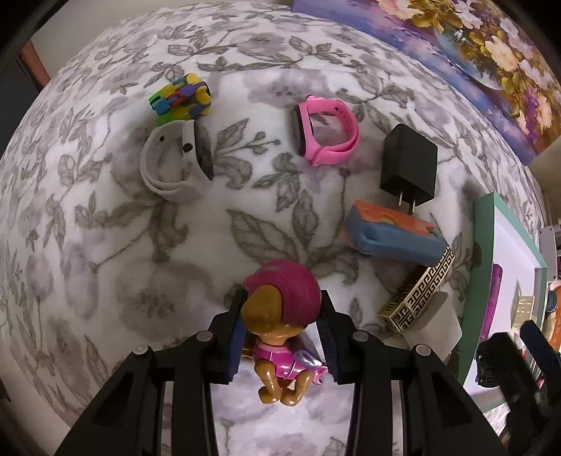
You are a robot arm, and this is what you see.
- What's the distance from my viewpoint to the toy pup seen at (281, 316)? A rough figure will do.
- 9 cm.
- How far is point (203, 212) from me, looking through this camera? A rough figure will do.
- 13 cm.
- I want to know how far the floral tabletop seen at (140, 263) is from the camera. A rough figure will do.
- 12 cm.
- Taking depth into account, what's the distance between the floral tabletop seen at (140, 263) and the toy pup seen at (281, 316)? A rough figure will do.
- 10 cm.
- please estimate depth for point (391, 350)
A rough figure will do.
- 7 cm.
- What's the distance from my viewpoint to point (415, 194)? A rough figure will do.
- 13 cm.
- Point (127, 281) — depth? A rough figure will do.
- 12 cm.
